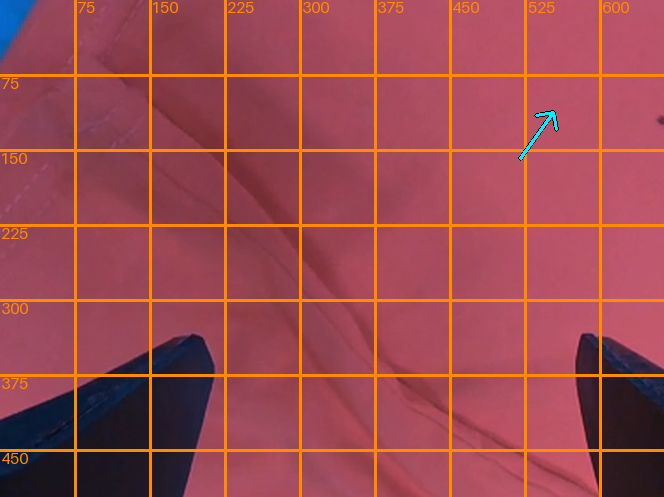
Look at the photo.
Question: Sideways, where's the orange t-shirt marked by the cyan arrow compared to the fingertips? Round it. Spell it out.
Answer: Right by five centimetres.

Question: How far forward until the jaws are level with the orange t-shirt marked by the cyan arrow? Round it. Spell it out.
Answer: Nine centimetres.

